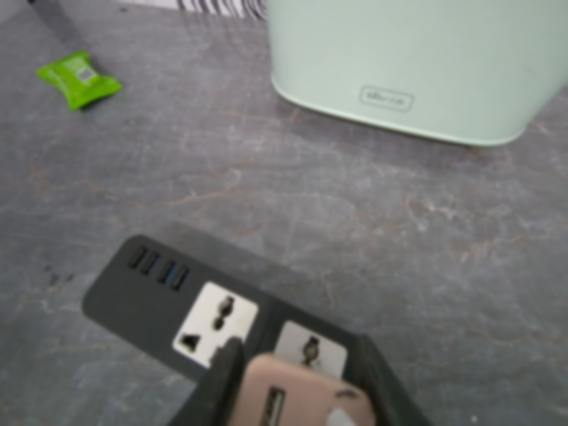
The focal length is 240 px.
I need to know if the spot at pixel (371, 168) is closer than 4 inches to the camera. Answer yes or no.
No.
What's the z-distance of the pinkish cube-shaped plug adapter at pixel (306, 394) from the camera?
Around 2.8 inches.
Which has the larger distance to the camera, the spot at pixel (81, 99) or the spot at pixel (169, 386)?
The spot at pixel (81, 99).
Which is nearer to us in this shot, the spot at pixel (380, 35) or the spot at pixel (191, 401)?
The spot at pixel (191, 401).
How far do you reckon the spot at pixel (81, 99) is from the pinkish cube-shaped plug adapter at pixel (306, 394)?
Around 12.8 inches.
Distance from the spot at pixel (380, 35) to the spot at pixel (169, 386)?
Around 9.3 inches.
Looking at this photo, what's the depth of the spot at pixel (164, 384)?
Around 5.7 inches.
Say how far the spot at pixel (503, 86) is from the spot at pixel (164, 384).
Around 10.7 inches.
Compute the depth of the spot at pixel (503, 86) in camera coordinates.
Around 5.7 inches.
